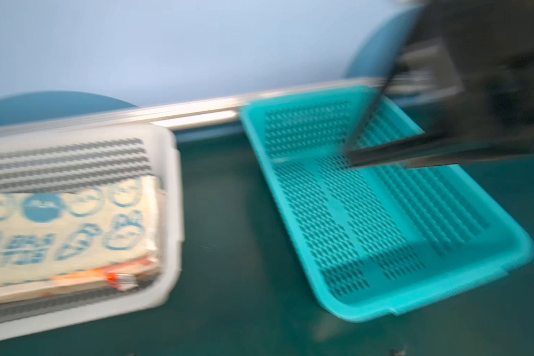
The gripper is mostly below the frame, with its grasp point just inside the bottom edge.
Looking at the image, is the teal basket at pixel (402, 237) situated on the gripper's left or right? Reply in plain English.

To bring the tool in line with the teal basket at pixel (402, 237), nudge it right.

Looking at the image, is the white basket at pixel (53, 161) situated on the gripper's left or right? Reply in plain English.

To bring the tool in line with the white basket at pixel (53, 161), nudge it left.

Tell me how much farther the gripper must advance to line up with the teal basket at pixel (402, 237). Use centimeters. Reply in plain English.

The forward distance from the fingertips along the approach axis to the teal basket at pixel (402, 237) is 25.7 centimeters.

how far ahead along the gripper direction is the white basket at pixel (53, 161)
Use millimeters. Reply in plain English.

To be level with the white basket at pixel (53, 161), the gripper must still advance 290 millimeters.

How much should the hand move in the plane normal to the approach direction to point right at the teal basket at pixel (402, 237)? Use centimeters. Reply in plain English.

The alignment correction needed for the teal basket at pixel (402, 237) in gripper coordinates is 22.6 centimeters to the right and 11.8 centimeters down.

